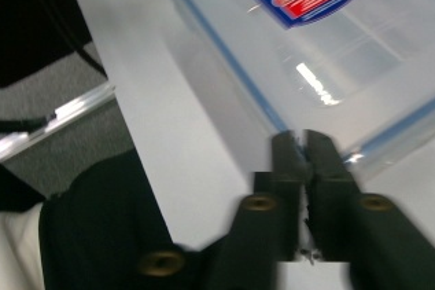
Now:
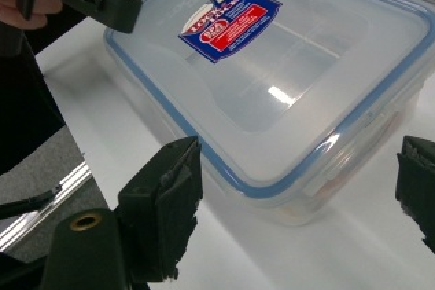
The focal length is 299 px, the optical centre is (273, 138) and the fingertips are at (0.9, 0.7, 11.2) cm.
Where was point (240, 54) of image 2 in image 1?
[309, 28]
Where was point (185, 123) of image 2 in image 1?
[250, 82]
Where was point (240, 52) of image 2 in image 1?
[312, 26]
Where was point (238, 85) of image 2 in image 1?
[303, 60]
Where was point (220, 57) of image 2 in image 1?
[291, 25]
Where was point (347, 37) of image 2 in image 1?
[421, 38]
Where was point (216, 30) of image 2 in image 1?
out of view
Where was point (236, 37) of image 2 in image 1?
[312, 8]
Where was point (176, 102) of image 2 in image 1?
[241, 60]
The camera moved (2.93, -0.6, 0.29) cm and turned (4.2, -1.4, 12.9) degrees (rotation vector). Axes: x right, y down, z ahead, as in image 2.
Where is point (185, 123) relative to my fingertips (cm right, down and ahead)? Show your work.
Same point in image 1: (250, 82)
Lens distortion: small
Corrected for the turn = (250, 82) rotated by (-4.2, 1.4, -12.9) degrees = (248, 110)
Shift in x = 248 - 185 = 63 px
Pixels from centre = 248 - 273 = -25 px
Depth = (focal length * move right - pixels from centre * move ahead) / shift = (299 * 2.93 - (-25) * 0.29) / 63 = (876.07 - (-7.25)) / 63 = 883.32 / 63 = 14.0 cm
Right of the camera = (x - centre x) * depth / focal length = (185 - 273) * 14.0 / 299 = -4.1 cm
Down from the camera = (y - centre y) * depth / focal length = (123 - 138) * 14.0 / 299 = -0.7 cm
Offset = (right, down, depth) - fingertips = (-4.1, -0.7, 14.0) - (0.9, 0.7, 11.2) = (-5.0, -1.4, 2.8) cm
Would closing now pinch that exact spot? no
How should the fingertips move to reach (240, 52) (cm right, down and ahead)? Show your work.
Same point in image 1: (312, 26)
Lens distortion: small
Corrected for the turn = (312, 26) rotated by (-4.2, 1.4, -12.9) degrees = (295, 43)
Shift in x = 295 - 240 = 55 px
Pixels from centre = 295 - 273 = 22 px
Depth = (focal length * move right - pixels from centre * move ahead) / shift = (299 * 2.93 - 22 * 0.29) / 55 = (876.07 - 6.38) / 55 = 869.69 / 55 = 15.8 cm
Right of the camera = (x - centre x) * depth / focal length = (240 - 273) * 15.8 / 299 = -1.7 cm
Down from the camera = (y - centre y) * depth / focal length = (52 - 138) * 15.8 / 299 = -4.5 cm
Offset = (right, down, depth) - fingertips = (-1.7, -4.5, 15.8) - (0.9, 0.7, 11.2) = (-2.6, -5.2, 4.6) cm
Would closing now pinch that exact spot? no
